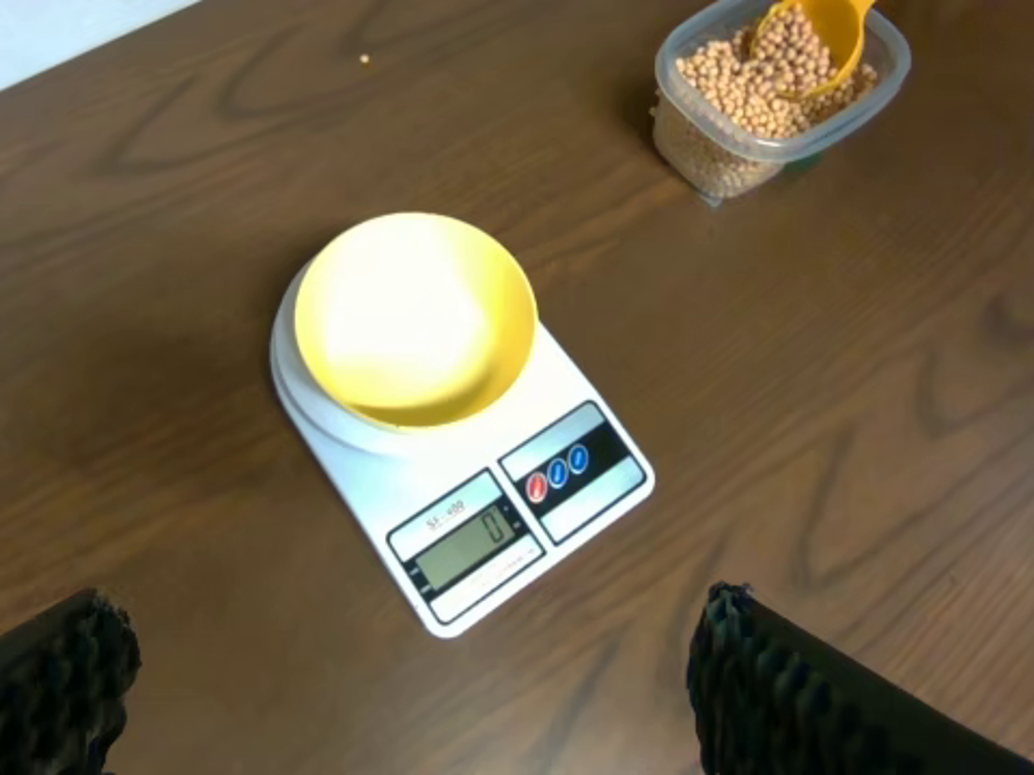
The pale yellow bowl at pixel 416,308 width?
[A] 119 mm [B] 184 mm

A

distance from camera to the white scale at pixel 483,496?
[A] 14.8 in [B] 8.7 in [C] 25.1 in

A

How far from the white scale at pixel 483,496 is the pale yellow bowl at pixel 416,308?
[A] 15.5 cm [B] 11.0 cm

B

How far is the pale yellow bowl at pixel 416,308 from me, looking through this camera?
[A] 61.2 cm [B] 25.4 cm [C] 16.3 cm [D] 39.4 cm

D

